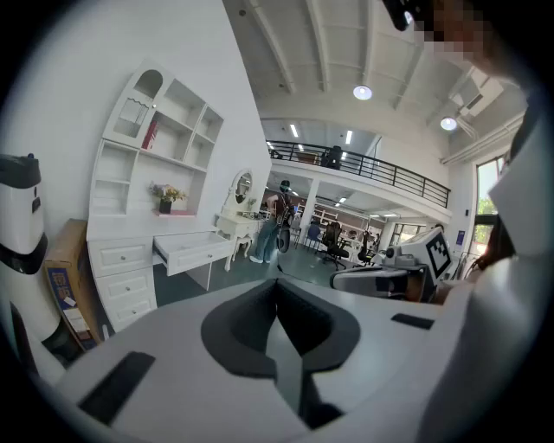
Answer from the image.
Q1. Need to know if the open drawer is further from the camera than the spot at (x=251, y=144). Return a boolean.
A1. false

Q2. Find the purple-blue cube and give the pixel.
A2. not found

